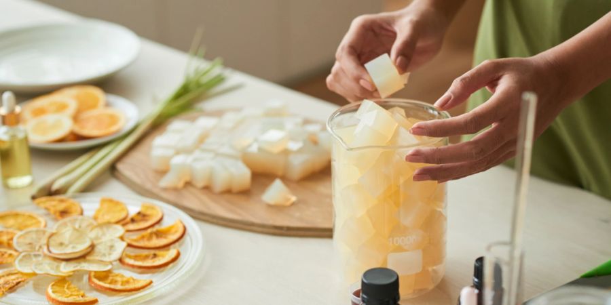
the glass beaker located at (x=387, y=198) width estimate: 8.9 centimetres
the block of soap base located at (x=385, y=75) measured length: 3.4 centimetres
longest side of the glass beaker located at (x=387, y=198): 15.8 centimetres
greater camera distance (the glass beaker located at (x=387, y=198), the wooden cutting board located at (x=239, y=203)): the wooden cutting board
the block of soap base located at (x=385, y=75) aperture needed: 2.4 centimetres
the block of soap base located at (x=385, y=75) z distance from camera: 108.6 centimetres
